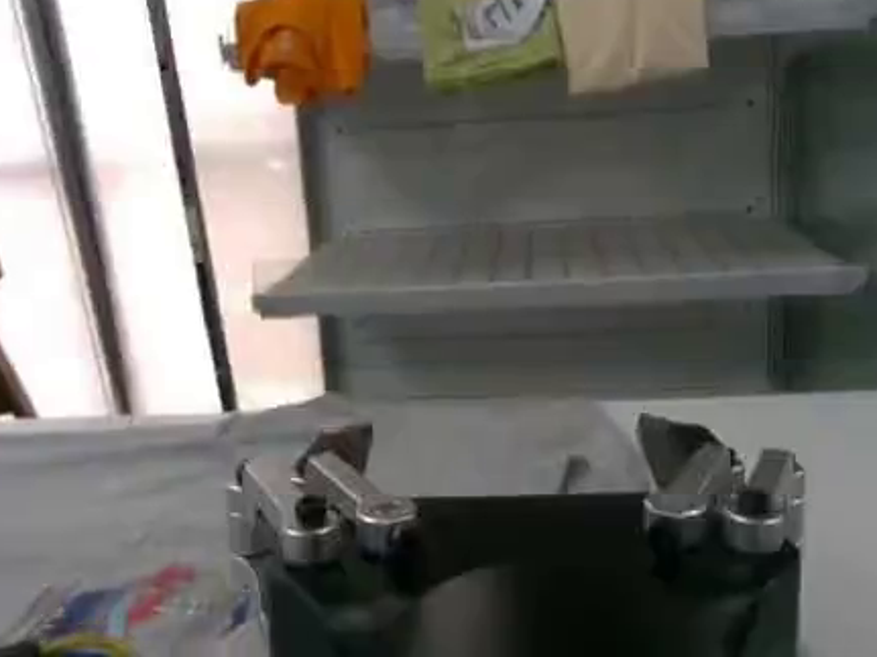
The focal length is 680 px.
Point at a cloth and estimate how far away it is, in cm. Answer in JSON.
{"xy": [633, 5], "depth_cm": 88.4}
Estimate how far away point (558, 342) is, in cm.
137.2
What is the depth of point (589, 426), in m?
0.442
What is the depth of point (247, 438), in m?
0.454
